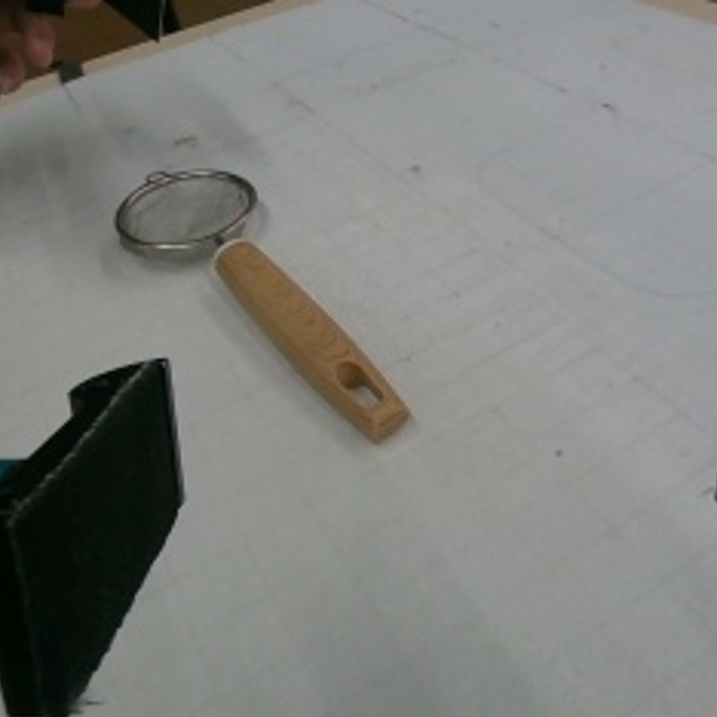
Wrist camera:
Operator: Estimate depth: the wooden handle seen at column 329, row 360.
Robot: 235 millimeters
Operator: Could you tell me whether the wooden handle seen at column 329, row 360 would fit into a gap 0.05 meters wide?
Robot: yes
